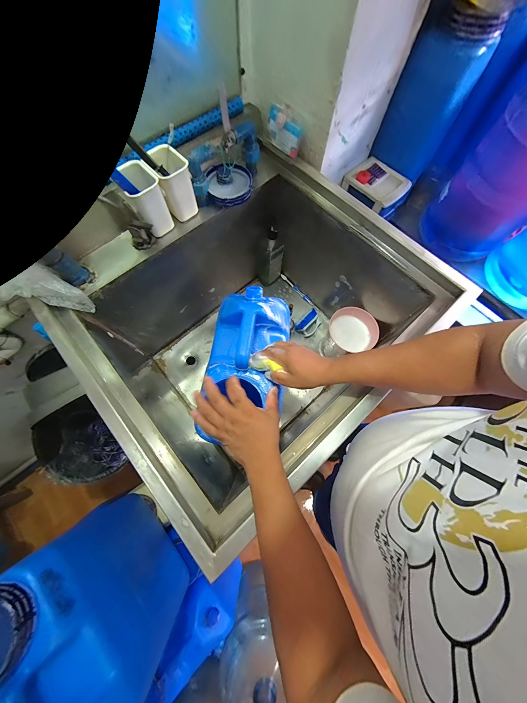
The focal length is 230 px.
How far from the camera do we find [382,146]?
28.04 inches

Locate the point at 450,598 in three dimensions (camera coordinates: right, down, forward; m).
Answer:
(0.130, 0.172, 0.160)

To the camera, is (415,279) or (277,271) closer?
(415,279)

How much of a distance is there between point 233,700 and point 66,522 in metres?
0.991

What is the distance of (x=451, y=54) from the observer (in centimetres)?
49.3

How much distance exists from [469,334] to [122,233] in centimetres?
70.0

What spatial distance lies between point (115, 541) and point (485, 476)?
27.73 inches

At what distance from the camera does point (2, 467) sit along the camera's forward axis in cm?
100.6

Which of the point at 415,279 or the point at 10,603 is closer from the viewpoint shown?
the point at 10,603

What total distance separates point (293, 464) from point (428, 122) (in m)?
0.950

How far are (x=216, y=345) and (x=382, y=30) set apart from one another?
26.60 inches

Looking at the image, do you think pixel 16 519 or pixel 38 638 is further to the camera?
pixel 16 519

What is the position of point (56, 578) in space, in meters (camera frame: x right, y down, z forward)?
(-0.354, 0.388, 0.393)

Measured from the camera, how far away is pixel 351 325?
28.39 inches

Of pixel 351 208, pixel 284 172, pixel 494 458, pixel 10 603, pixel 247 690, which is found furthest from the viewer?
pixel 247 690

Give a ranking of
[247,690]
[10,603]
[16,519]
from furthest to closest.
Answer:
[16,519], [247,690], [10,603]

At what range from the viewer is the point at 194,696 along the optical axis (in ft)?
2.458

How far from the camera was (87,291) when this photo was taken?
1.650 feet

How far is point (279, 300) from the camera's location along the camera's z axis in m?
0.508

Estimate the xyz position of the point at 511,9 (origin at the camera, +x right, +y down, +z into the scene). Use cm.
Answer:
(47.8, -65.9, 44.3)

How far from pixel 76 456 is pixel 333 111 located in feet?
3.833

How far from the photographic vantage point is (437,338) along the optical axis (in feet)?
1.049

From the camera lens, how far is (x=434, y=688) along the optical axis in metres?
0.143
